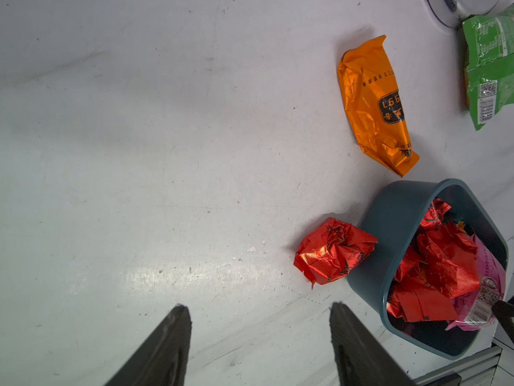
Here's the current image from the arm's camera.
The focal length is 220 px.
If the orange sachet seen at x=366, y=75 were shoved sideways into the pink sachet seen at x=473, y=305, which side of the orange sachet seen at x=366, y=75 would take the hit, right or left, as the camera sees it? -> Right
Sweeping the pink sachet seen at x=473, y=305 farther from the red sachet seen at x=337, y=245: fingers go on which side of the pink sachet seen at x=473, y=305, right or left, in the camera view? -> Left
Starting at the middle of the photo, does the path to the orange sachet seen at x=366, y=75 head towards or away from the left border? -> Away from
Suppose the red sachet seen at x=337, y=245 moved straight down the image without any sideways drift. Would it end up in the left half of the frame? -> No
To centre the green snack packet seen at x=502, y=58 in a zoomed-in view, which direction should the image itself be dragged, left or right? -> Left
